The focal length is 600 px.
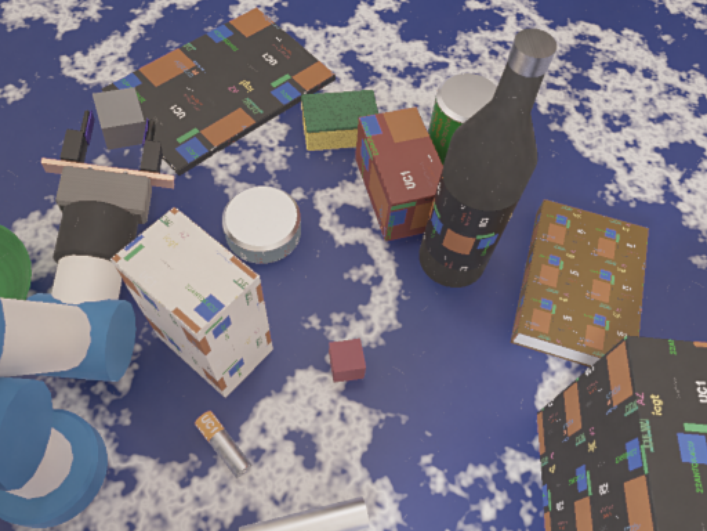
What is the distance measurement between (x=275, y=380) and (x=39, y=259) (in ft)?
0.971

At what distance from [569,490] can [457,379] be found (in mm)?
152

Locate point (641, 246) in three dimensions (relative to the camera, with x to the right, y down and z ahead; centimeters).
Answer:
(31.8, -2.1, 67.1)

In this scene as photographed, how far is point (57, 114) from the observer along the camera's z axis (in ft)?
2.482

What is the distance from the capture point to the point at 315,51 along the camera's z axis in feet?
2.730

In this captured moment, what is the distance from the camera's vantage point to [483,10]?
89.1 cm

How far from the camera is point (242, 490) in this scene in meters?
0.553

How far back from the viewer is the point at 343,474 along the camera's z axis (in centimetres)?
56.4

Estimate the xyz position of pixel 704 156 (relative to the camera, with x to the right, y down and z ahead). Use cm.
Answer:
(44.8, -13.8, 77.5)

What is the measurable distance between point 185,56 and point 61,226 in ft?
1.106

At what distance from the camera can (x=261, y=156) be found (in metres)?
0.740

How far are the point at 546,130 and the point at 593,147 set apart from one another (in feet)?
0.203

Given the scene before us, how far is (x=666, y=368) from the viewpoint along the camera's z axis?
0.414m

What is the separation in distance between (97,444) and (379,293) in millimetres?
310

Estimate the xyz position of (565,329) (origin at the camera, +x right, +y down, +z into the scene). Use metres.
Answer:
(0.216, 0.065, 0.618)

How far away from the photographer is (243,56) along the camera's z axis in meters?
0.806

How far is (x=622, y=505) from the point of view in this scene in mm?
410

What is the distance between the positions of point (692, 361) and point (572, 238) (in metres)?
0.272
